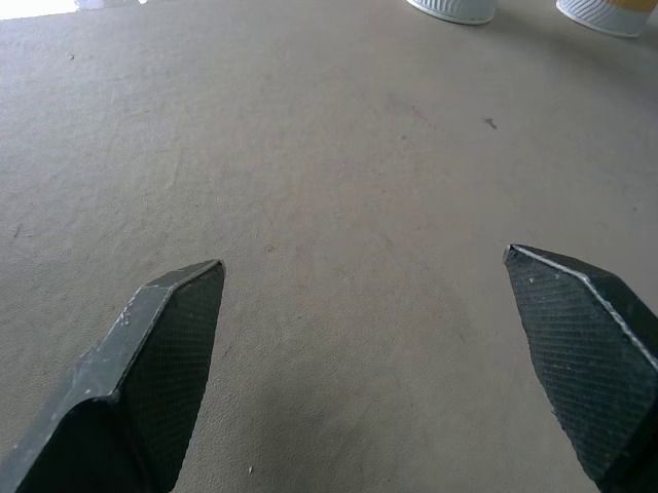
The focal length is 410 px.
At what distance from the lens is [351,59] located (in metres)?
0.223

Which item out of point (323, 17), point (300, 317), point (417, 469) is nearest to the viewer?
point (417, 469)

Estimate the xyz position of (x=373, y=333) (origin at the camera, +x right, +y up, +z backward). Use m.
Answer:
(0.013, -0.026, -0.122)

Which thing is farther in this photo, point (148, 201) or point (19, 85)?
point (19, 85)

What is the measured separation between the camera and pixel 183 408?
72 mm

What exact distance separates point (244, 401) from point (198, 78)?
152mm

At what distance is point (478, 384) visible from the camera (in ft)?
0.384

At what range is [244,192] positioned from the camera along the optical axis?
0.481 feet

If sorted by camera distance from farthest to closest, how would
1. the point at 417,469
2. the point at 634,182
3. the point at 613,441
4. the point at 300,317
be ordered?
the point at 634,182 > the point at 300,317 > the point at 417,469 > the point at 613,441

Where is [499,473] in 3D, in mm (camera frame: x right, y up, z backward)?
(43, -58, -102)

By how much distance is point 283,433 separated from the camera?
100mm

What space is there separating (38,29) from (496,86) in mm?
241

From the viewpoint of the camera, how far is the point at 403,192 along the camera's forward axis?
0.161m

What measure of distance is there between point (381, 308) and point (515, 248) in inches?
1.84

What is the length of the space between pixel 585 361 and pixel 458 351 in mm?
55

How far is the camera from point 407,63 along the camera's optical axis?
0.757 feet

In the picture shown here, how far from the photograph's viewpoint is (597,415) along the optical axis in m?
0.066

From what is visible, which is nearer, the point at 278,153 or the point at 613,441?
the point at 613,441

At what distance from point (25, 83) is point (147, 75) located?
0.049 m

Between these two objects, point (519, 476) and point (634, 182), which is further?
point (634, 182)

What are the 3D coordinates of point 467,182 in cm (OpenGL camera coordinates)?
(5.8, 2.7, -17.1)

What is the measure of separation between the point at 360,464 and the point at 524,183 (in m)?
0.137

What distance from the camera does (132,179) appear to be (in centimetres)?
14.2
